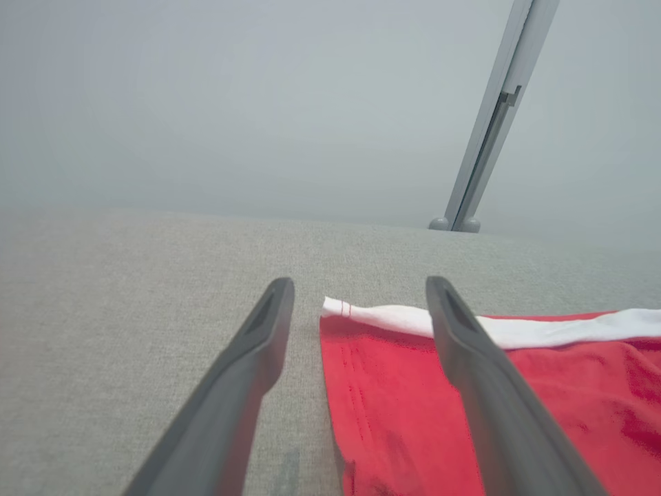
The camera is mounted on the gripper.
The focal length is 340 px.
From where the picture was taken, the point at (405, 449) is about 15.3 centimetres away.
The point at (405, 189) is at a depth of 65.3 centimetres.
Of the point at (526, 120) and the point at (610, 369), the one in front from the camera's view is the point at (610, 369).
The point at (345, 255) has a depth from the camera of 31.8 centimetres.
